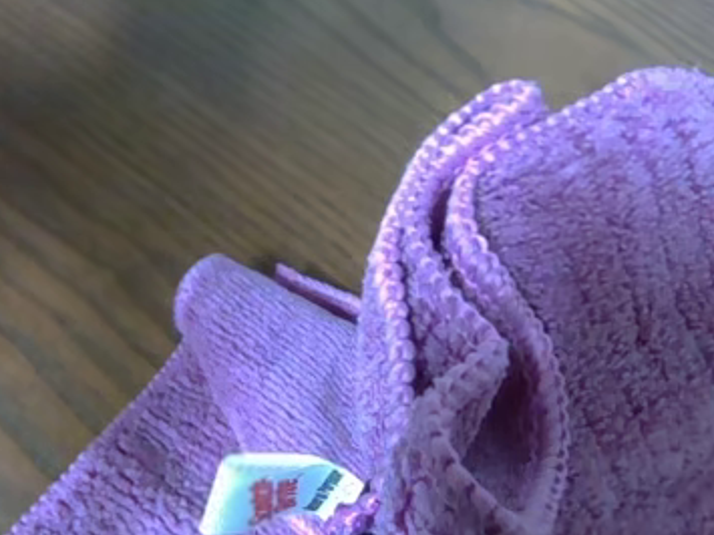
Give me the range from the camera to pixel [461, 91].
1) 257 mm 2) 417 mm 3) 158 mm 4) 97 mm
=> 1
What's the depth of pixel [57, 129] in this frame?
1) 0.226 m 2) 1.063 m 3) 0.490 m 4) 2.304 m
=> 1
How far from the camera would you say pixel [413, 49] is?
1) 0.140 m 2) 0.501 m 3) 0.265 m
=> 3
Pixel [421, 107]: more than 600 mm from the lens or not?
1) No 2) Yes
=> 1
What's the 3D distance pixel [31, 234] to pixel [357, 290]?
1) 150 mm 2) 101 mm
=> 2
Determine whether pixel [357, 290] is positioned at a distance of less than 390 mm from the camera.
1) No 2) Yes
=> 2
